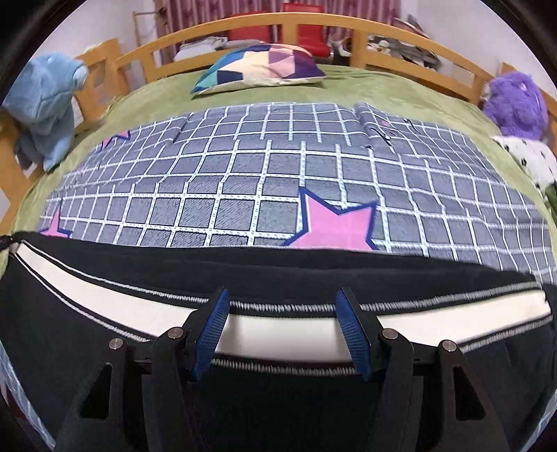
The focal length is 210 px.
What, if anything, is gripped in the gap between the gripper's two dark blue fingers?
Nothing, the fingers are apart

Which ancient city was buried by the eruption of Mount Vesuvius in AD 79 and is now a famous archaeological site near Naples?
The city was Pompeii.

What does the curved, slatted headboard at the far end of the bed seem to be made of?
Wood

What depth does the camera see the patterned pillow located at column 261, row 68 at? No need to be exact. Use a full sentence.
The patterned pillow located at column 261, row 68 sits about 44 centimeters away.

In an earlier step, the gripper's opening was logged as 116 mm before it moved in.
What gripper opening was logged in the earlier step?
116 mm

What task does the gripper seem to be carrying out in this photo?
It seems to be handling or folding a black garment with a white stripe on a bed.

